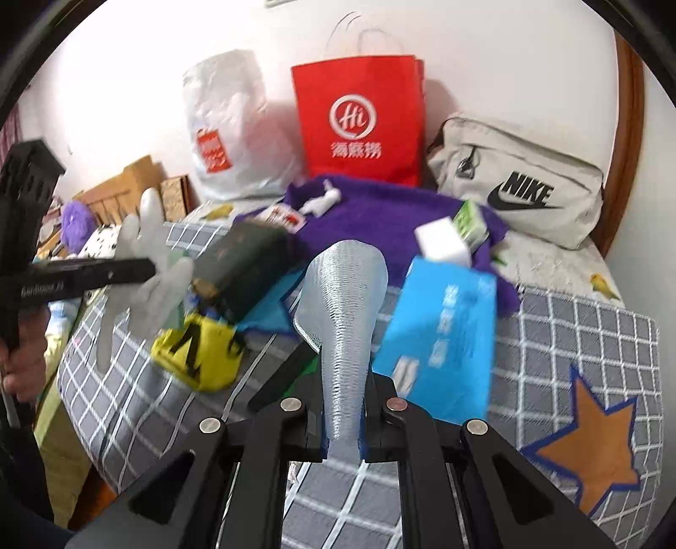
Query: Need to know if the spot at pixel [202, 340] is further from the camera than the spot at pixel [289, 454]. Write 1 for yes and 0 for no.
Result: 1
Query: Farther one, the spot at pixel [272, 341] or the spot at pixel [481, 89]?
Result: The spot at pixel [481, 89]
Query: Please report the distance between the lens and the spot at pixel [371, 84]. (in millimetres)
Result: ~336mm
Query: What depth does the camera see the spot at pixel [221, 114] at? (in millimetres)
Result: ~369mm
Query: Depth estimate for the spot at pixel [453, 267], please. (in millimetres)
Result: ~231mm
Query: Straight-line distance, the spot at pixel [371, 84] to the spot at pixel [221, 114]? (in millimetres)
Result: ~277mm
